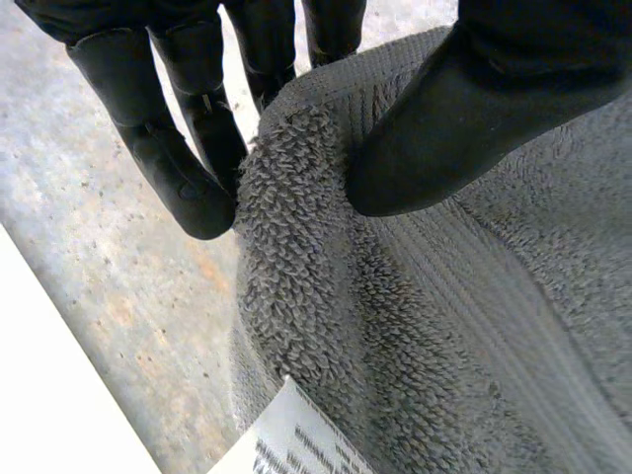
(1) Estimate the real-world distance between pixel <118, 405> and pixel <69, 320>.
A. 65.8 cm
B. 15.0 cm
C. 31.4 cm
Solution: B
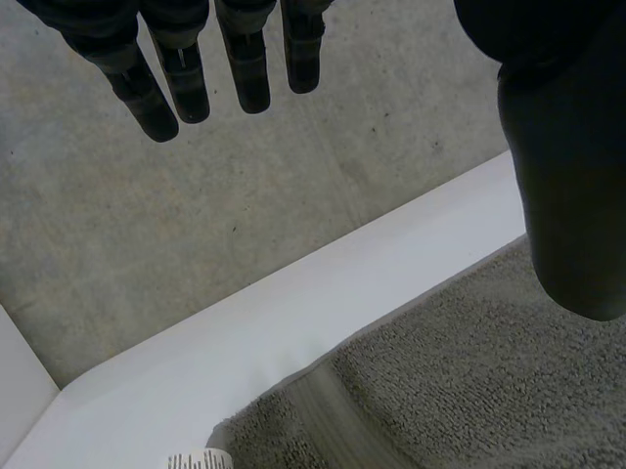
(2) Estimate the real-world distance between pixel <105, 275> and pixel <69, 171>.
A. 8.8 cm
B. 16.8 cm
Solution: B
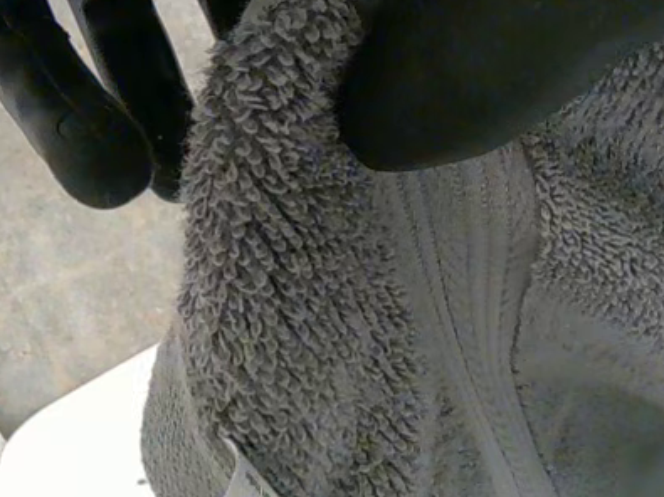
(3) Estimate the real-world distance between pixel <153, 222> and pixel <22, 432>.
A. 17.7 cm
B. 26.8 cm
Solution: B
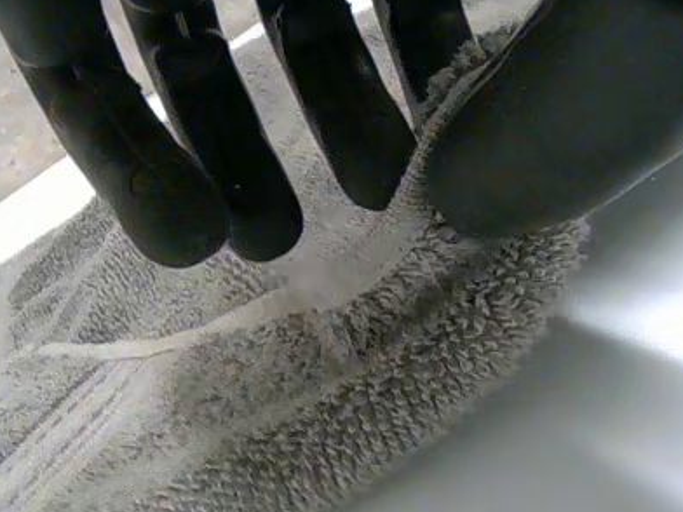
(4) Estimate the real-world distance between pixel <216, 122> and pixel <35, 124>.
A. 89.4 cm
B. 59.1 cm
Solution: B
